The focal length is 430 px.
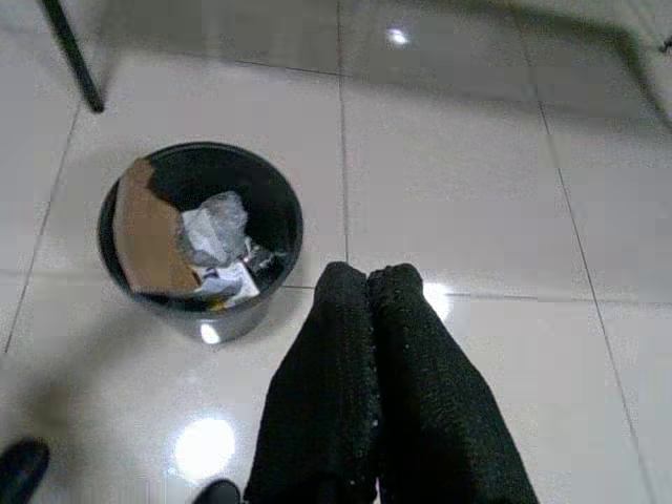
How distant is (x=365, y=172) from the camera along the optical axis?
91.3cm

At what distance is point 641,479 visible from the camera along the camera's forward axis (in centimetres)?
76.9

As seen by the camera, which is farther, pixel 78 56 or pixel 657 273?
pixel 657 273

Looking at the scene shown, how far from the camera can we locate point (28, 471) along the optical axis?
0.59 m

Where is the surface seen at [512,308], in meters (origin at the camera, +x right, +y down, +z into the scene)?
(0.361, 0.124, 0.856)

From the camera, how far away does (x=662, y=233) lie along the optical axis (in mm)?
1003

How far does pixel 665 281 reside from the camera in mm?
949

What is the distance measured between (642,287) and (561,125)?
439mm

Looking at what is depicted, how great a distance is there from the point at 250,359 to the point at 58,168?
50.9cm

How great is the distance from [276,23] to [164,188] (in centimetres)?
64.1

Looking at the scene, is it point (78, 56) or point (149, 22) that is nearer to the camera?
point (78, 56)

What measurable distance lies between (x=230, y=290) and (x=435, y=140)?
61.7 cm

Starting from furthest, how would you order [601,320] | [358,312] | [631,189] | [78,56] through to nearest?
[631,189] → [601,320] → [78,56] → [358,312]

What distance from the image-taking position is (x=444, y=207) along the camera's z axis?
916 mm

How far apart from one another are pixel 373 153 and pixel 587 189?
53.1cm

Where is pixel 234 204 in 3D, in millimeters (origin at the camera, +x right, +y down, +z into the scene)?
(-151, -65, 648)

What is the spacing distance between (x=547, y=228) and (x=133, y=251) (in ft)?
2.76

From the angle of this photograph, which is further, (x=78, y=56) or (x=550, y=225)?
(x=550, y=225)

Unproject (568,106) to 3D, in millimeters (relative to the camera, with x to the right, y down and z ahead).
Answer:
(621, -371, 1119)

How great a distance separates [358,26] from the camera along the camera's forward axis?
3.580 feet

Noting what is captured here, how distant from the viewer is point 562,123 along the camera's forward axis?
3.570ft

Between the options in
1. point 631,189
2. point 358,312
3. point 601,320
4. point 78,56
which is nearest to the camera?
point 358,312

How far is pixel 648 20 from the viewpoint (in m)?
1.35
